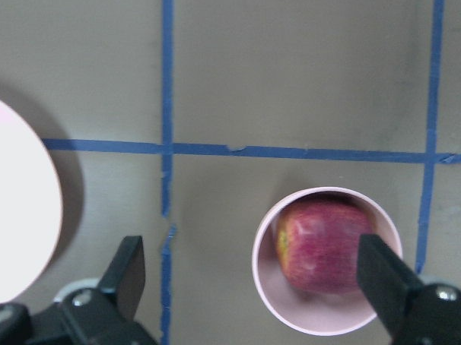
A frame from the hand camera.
The distance from the fingertips to the apple @ column 319, row 229 is five inches.
The distance from the fingertips to the plate @ column 17, row 185 is nine inches.
